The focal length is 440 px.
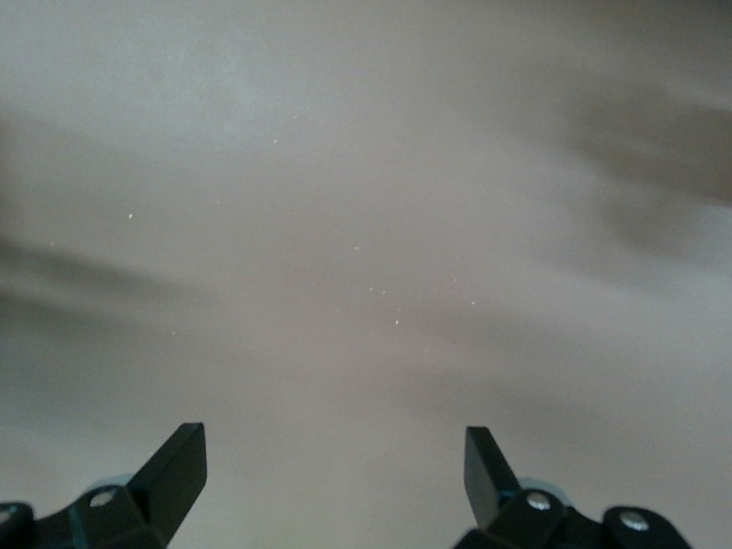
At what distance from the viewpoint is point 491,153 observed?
0.488 meters

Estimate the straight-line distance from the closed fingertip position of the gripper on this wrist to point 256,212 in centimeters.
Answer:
38.6

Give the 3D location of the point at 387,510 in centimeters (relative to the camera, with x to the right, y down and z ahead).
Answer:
(2.4, 30.8, 57.8)

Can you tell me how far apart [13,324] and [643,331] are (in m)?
0.766

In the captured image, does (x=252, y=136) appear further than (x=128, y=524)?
Yes

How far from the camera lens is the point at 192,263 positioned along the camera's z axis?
0.521 metres

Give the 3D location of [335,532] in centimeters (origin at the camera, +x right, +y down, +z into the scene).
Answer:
(-4.4, 34.2, 58.7)

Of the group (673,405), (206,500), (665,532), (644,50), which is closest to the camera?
(665,532)

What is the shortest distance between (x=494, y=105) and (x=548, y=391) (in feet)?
1.123

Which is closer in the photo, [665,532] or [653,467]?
[665,532]

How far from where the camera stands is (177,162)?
49.9 cm

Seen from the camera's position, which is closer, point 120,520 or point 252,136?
point 120,520

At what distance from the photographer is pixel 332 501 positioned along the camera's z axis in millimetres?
577

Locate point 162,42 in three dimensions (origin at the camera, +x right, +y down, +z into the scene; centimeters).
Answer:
(-22.3, -25.3, 47.5)

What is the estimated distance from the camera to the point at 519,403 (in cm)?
54.3

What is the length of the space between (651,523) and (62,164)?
608 millimetres

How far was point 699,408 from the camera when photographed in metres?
0.538

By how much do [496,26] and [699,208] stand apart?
0.995 feet

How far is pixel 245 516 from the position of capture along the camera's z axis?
58.6cm

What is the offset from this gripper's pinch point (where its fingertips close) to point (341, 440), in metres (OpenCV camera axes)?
(-0.024, 0.149, 0.396)

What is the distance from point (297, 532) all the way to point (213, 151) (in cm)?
49.9

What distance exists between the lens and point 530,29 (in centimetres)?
46.3

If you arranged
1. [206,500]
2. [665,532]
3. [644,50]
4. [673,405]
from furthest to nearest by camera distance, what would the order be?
[206,500] > [673,405] > [644,50] > [665,532]

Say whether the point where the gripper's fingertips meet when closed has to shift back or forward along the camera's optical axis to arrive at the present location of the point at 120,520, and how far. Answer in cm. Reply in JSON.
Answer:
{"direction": "back", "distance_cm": 6.4}

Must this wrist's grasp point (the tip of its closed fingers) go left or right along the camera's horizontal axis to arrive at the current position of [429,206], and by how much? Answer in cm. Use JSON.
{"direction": "right", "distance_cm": 7.9}

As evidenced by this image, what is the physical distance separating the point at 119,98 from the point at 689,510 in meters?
0.854

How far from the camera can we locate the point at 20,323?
542mm
